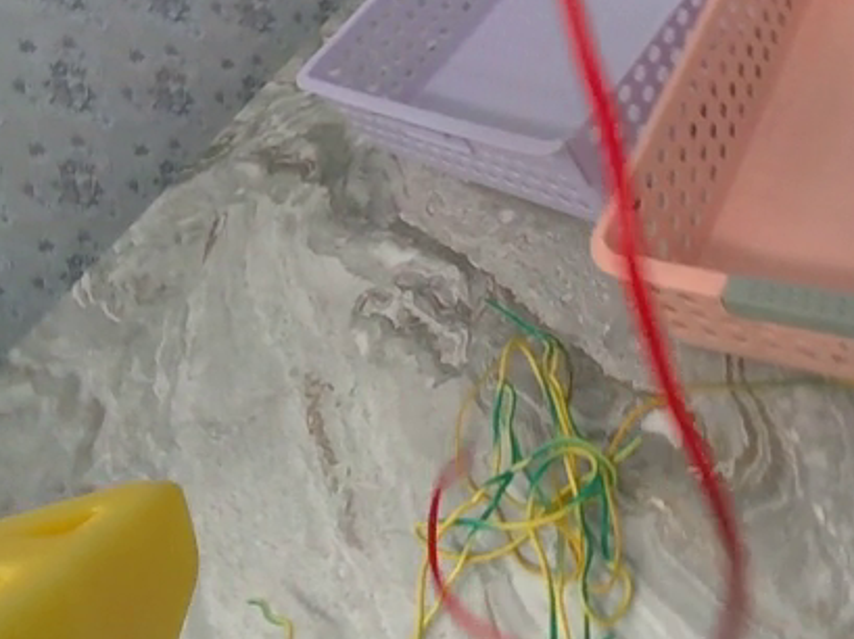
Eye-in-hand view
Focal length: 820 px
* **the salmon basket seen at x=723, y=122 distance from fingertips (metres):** 0.36
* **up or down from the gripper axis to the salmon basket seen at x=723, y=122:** down
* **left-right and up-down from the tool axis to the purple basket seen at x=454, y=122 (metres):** left by 0.05, then down by 0.08
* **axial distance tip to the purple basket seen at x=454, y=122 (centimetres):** 35
